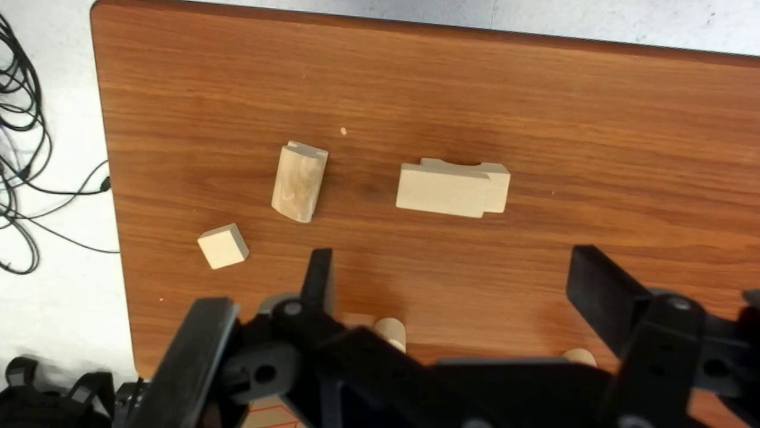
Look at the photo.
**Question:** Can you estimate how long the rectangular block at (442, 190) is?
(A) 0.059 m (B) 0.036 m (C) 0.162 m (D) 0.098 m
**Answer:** (A)

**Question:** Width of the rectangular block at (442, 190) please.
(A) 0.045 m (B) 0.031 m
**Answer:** (B)

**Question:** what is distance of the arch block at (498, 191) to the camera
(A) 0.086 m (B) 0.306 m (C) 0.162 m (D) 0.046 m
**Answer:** (B)

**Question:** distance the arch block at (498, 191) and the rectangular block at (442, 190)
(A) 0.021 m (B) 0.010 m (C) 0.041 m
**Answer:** (C)

